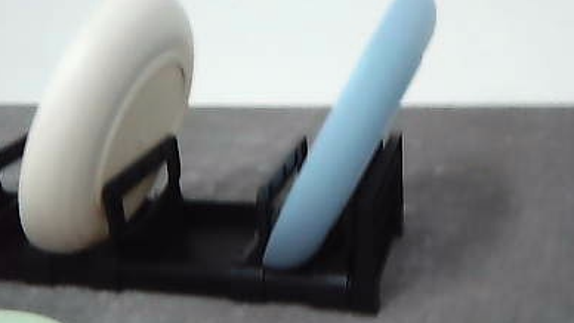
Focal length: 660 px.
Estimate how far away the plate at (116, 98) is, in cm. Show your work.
Physical span ≈ 17.2 cm
Opposite edges: (26, 235), (179, 4)
Apparent span = √((179 − 26)² + (235 − 4)²) = 277 px
Depth = focal length × physical span ÷ apparent span = 660 × 17.2 ÷ 277 = 41.0 cm
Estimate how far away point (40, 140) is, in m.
0.370
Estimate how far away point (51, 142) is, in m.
0.372
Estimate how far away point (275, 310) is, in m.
0.423
